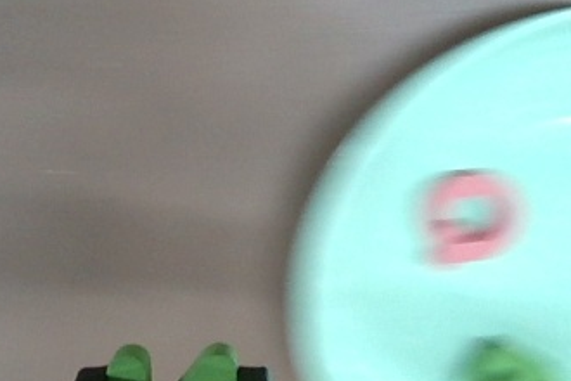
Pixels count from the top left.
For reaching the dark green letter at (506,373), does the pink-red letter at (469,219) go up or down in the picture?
down
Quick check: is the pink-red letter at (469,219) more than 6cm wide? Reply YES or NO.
NO
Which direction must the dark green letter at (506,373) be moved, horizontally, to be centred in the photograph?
left
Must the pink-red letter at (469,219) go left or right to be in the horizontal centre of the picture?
left
